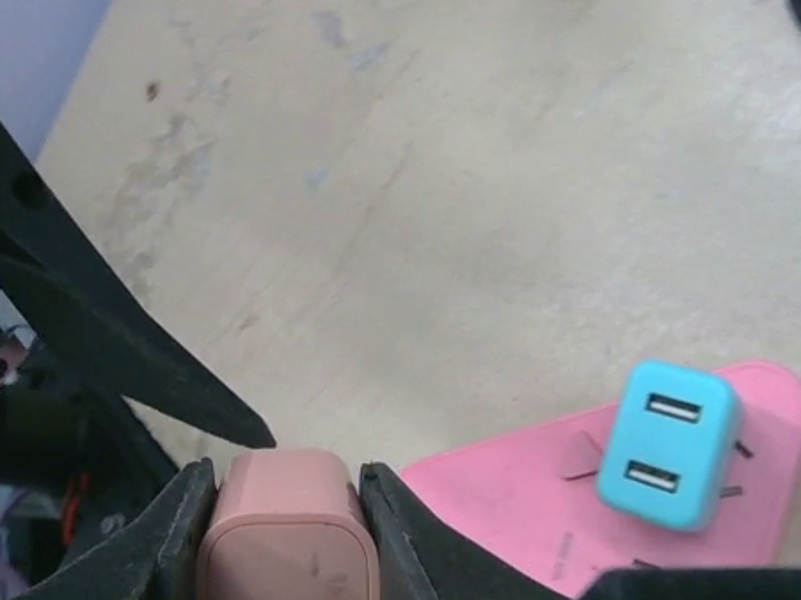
The length of the teal charger is what in cm? No need to be exact.
Answer: 4 centimeters
